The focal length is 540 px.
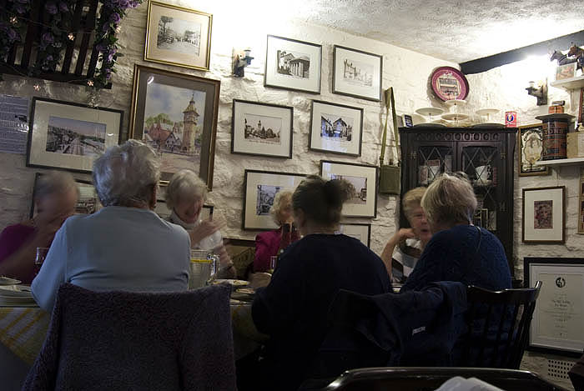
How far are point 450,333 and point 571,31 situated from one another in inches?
172

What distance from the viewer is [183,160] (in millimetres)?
4250

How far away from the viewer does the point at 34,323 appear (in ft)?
5.17

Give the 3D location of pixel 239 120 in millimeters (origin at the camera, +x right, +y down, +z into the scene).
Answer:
(-440, -624, 4512)

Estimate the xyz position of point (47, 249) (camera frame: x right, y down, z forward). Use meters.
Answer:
(-0.87, 0.19, 1.93)

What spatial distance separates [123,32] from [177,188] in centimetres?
146

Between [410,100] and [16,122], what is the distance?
3.53 m

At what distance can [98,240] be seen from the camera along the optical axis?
4.97 ft

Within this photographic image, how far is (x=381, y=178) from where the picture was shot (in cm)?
511

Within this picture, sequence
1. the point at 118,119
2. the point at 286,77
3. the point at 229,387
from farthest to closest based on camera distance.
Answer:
the point at 286,77 > the point at 118,119 > the point at 229,387

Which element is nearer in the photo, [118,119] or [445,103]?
[118,119]

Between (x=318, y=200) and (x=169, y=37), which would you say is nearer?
(x=318, y=200)

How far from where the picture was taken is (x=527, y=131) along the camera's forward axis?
5188 millimetres

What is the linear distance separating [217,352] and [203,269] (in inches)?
25.3

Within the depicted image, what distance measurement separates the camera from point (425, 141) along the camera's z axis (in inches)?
207

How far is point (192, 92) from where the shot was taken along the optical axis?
432 centimetres

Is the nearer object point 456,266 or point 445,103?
point 456,266

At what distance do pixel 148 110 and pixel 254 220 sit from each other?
4.00 ft

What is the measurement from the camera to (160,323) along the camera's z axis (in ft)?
4.24

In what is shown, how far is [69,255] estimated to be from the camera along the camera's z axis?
150 cm

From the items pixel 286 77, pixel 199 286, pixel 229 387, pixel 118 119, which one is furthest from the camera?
pixel 286 77

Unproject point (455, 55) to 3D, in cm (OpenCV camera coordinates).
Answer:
(167, -144, 557)

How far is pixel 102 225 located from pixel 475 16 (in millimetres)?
4051
